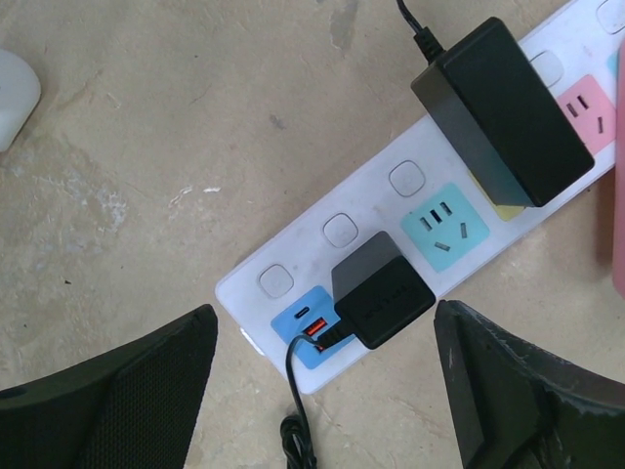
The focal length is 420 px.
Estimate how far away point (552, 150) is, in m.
0.16
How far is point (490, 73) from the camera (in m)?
0.16
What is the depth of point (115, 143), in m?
0.24
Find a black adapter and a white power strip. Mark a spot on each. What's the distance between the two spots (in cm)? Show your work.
Black adapter: pixel (484, 97), depth ≈ 15.8 cm
White power strip: pixel (274, 290), depth ≈ 21.5 cm
Difference in the image plane ≈ 12.1 cm
Depth difference = 21.5 - 15.8 = 5.7 cm
Total distance = √(difference in the image plane² + depth difference²) = √(12.1² + 5.7²) = 13.4 cm
